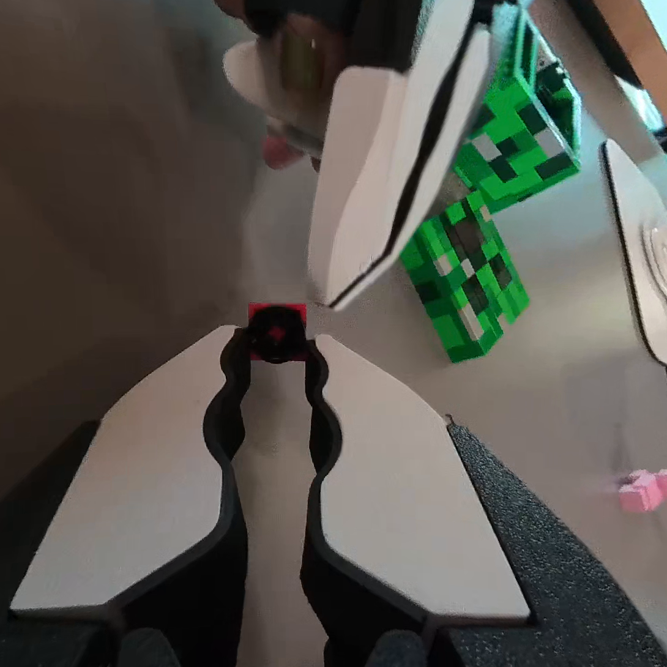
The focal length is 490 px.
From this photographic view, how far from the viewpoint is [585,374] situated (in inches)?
13.73

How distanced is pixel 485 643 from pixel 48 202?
0.440ft

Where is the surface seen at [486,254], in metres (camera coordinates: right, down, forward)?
(0.072, -0.036, 0.254)

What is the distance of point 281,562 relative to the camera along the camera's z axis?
142mm

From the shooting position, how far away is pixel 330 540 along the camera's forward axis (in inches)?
2.74

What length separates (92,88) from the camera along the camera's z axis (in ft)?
0.47

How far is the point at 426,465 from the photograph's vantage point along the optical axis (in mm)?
86

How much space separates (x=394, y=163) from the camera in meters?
0.12

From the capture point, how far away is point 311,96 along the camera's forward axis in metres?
0.13

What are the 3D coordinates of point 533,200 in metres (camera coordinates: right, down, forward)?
(0.132, -0.087, 0.365)

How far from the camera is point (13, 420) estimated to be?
0.10 meters

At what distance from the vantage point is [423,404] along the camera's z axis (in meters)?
0.10

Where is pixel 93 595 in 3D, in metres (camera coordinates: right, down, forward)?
(-0.031, 0.034, 0.058)

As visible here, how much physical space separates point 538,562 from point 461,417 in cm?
16.4
